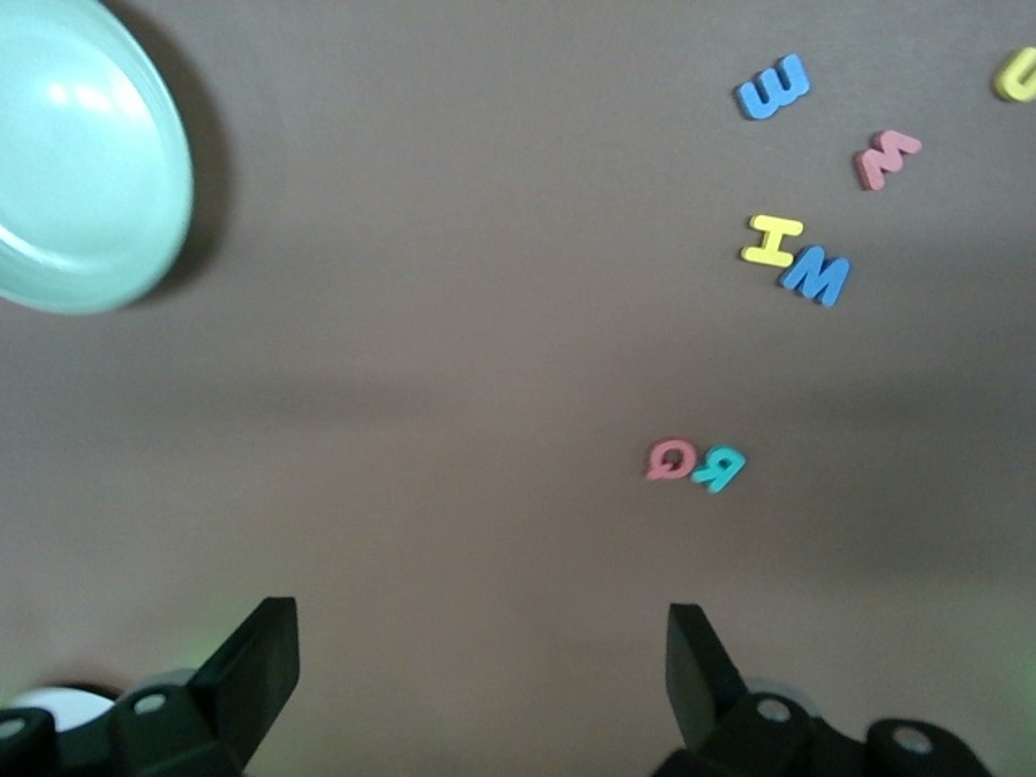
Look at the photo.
**Question:** Left or right: which way does the mint green plate near (94,157) travel to reach the blue letter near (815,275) in this shot?
**Answer:** right

**Question:** vertically in the picture, does the blue letter go down or up to reach the mint green plate near (94,157)?
**Answer:** up

**Question:** Is the blue letter broader than 50 millimetres? True or false?
**Answer:** false

